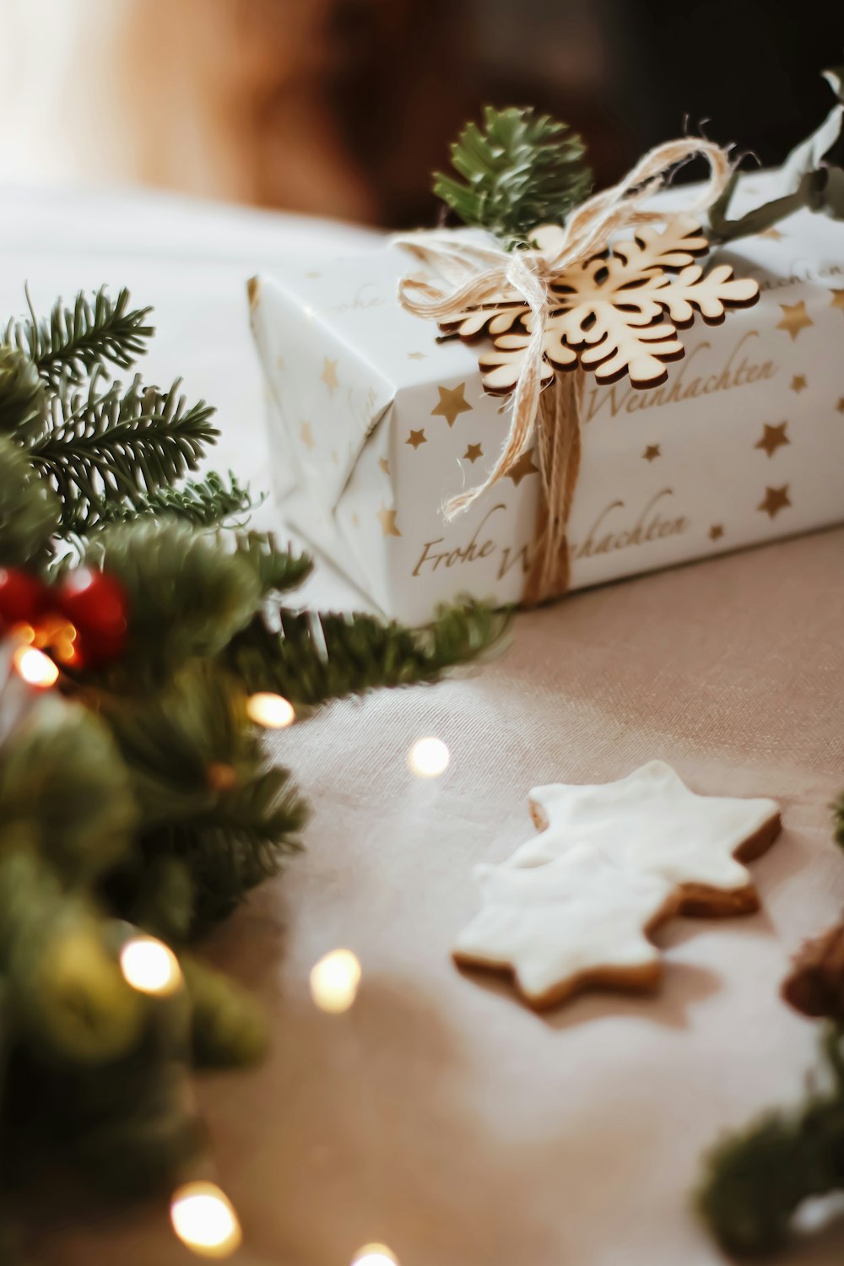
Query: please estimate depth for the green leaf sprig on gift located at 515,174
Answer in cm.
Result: 55.5 centimetres
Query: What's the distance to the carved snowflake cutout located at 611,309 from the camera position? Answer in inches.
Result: 20.3 inches
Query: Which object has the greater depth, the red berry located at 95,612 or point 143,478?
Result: point 143,478
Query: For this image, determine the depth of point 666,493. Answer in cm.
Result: 55.0 centimetres
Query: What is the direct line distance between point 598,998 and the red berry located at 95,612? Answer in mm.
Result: 142 millimetres
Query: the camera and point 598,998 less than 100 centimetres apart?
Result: yes
